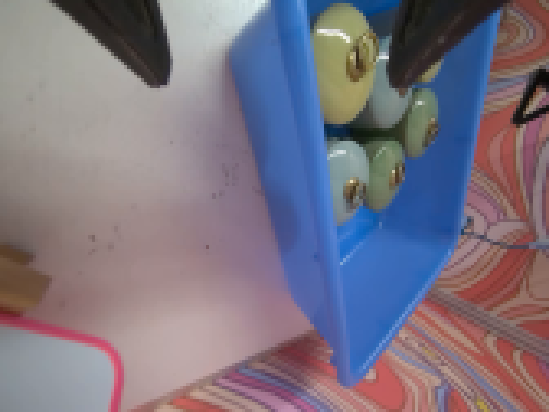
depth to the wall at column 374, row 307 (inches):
14
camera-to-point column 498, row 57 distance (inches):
25
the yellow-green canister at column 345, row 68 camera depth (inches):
7
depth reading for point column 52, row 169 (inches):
7
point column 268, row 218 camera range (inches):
12
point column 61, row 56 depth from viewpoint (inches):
6
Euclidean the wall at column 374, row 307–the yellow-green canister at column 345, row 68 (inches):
12
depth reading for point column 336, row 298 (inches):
8
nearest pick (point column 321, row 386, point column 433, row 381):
point column 321, row 386
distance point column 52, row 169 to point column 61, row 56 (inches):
3
